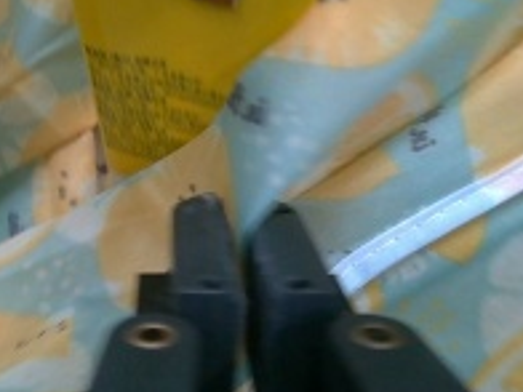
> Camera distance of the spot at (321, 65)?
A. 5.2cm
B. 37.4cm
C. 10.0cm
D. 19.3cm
C. 10.0cm
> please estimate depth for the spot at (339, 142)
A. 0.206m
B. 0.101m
B. 0.101m
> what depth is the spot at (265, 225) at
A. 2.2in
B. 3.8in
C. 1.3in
B. 3.8in
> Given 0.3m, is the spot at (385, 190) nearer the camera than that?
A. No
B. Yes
B. Yes
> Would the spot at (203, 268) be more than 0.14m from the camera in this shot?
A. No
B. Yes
A. No
